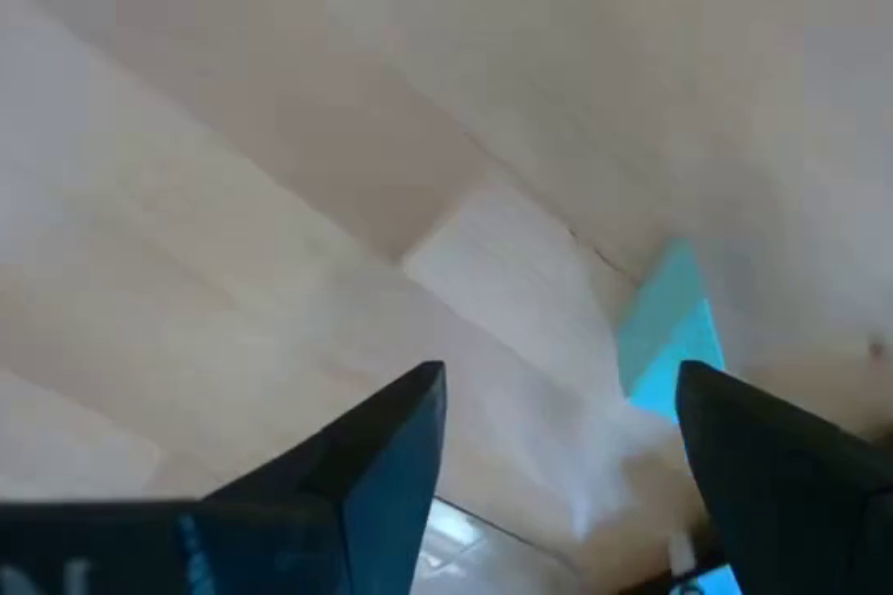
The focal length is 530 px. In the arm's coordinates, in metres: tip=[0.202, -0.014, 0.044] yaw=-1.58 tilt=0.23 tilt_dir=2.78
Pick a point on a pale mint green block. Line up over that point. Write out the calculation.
Pale mint green block: at (668, 336)
Where the gripper would land: (561, 239)
Gap right in the picture ≈ 0.033 m
Gap up in the picture ≈ -0.021 m
Picture right, in the arm's axes = (cos(yaw), sin(yaw)) = (cos(-1.58), sin(-1.58)) = (-0.009, -1.000)
Picture up, in the arm's axes = (-sin(yaw), cos(yaw)) = (1.000, -0.009)
Move = gap right · picture right + gap up · picture up = 0.033 · (-0.009, -1.000) + (-0.021) · (1.000, -0.009) = (-0.021, -0.033) m
Goal = tip + move = (0.202, -0.014) + (-0.021, -0.033) = (0.181, -0.047) m
Length of the move = √((-0.021)² + (-0.033)²) = 0.039 m
Already lined up (within 0.02 m)? 0.039 ≥ 0.02, so no
